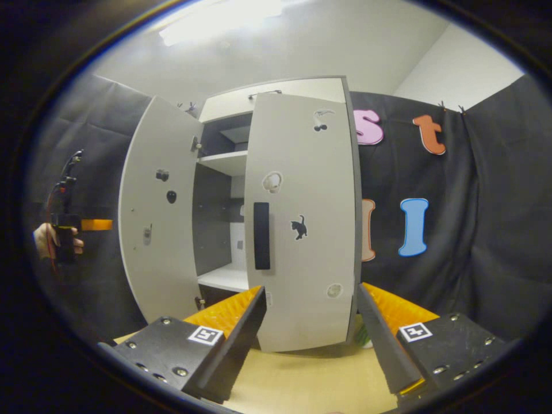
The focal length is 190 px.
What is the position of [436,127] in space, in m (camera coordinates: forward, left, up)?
(0.627, -0.844, 0.519)

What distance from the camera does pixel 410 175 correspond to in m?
0.68

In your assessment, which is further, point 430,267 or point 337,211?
point 430,267

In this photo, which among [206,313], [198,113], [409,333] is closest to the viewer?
[409,333]

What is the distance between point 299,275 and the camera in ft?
1.36

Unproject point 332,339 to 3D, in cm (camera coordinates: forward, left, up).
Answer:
(39.0, -14.1, -44.3)

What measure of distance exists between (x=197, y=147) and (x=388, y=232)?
86.7 cm

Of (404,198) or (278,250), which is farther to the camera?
(404,198)

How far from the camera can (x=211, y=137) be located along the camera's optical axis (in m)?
0.62

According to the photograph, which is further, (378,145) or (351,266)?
(378,145)

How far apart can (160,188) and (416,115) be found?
1.19m

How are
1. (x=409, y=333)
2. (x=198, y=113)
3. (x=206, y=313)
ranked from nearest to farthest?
(x=409, y=333) → (x=206, y=313) → (x=198, y=113)

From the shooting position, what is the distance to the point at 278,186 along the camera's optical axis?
40.8 cm

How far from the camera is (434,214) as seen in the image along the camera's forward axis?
2.107 ft

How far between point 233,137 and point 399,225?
86.9 centimetres

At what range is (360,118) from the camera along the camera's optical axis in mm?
752

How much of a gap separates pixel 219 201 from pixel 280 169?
40.1cm

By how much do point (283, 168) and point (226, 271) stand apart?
1.701ft

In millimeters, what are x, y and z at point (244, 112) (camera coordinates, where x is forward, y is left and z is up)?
(529, 116, 346)

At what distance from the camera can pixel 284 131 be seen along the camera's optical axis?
1.316 feet

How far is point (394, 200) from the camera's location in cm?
70.6

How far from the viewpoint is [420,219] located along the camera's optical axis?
2.187 feet

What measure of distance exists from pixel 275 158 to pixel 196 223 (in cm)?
37.0
